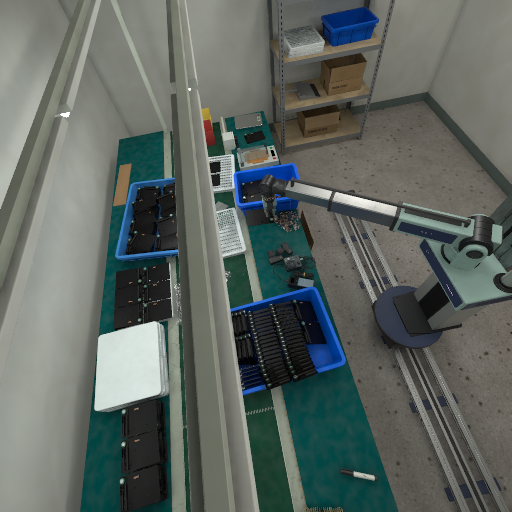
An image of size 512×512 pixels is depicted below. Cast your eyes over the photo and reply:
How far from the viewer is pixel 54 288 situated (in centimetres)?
154.3

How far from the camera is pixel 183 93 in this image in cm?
78.5

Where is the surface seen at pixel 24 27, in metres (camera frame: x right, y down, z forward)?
(-1.373, -1.355, 1.749)

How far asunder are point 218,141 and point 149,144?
56.9 cm

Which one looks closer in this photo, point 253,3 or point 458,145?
point 253,3

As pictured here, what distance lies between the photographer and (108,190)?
2426 millimetres

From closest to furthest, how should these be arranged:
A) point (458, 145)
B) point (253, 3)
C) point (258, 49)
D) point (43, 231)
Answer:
1. point (43, 231)
2. point (253, 3)
3. point (258, 49)
4. point (458, 145)

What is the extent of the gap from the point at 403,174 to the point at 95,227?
282.0cm

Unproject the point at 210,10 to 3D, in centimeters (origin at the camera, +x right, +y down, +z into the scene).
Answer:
(-37.8, -204.2, 245.2)

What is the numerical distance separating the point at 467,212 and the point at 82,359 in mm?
3186

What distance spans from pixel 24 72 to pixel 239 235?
151.6cm

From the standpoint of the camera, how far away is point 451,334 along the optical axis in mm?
2116

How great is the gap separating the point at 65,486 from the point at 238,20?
338.6 centimetres

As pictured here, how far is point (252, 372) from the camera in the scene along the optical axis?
1395 millimetres

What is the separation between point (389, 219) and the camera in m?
1.262

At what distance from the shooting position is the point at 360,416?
1.264m

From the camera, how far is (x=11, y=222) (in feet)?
1.982

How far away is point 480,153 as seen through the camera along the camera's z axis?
2.883 metres

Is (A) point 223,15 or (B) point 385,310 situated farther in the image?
(A) point 223,15

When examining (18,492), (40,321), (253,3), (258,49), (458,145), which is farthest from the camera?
(458,145)

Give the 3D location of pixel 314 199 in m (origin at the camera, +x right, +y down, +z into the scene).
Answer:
(0.272, -0.262, 1.369)

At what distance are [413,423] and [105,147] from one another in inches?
122.50

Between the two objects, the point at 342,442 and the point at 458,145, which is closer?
the point at 342,442
